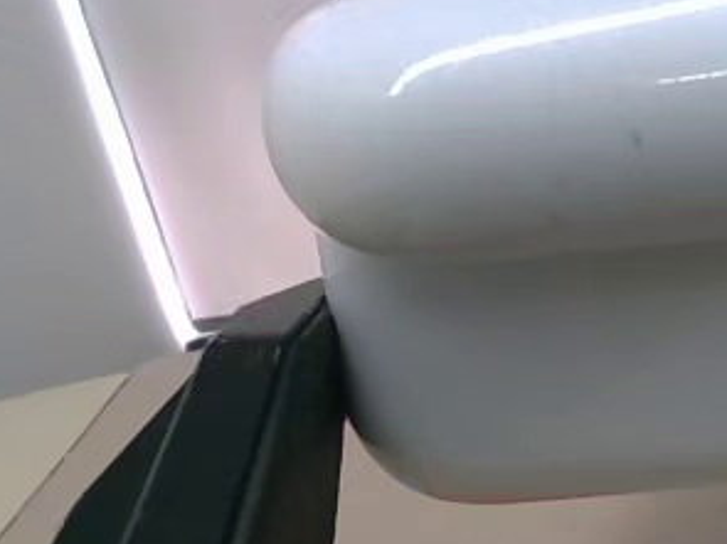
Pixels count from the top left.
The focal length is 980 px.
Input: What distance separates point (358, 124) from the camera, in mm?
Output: Estimated at 71 mm.
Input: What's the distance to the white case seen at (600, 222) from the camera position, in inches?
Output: Its depth is about 2.8 in.
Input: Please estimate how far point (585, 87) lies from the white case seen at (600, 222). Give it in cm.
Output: It's about 1.1 cm.
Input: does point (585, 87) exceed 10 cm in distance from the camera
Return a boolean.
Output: False
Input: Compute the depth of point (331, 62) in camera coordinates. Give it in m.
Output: 0.073 m or so.
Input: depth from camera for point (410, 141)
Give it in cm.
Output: Its depth is about 7.1 cm.
